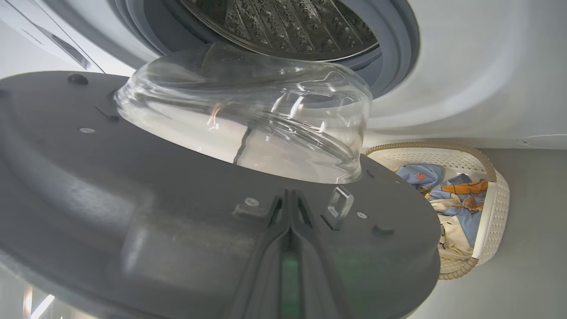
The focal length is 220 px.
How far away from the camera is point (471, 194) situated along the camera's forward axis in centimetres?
37.6

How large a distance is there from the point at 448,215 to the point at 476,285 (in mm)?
160

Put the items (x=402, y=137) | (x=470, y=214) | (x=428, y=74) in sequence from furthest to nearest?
(x=402, y=137) > (x=470, y=214) > (x=428, y=74)

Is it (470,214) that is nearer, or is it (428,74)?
(428,74)

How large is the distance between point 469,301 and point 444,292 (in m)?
0.047

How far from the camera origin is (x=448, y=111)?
258 mm

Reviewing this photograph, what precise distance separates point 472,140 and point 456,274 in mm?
208

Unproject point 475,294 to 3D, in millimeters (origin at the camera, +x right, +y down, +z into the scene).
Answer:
(362, 254, 390)

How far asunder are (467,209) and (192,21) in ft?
1.727

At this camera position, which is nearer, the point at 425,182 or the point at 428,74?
the point at 428,74

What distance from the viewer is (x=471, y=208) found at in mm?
356

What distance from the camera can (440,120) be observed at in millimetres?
289

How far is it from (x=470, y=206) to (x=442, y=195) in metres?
0.050

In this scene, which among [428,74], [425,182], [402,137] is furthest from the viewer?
[425,182]

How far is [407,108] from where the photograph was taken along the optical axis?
0.939 feet

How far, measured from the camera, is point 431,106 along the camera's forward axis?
0.257m

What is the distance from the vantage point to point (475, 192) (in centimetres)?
37.5

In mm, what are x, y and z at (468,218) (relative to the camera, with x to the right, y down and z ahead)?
(305, 97, 348)

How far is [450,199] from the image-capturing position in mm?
387

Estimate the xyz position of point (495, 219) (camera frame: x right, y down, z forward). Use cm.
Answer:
(30.2, 8.6, 29.6)

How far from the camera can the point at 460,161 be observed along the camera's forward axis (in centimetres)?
39.3

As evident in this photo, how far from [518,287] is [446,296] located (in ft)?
0.424
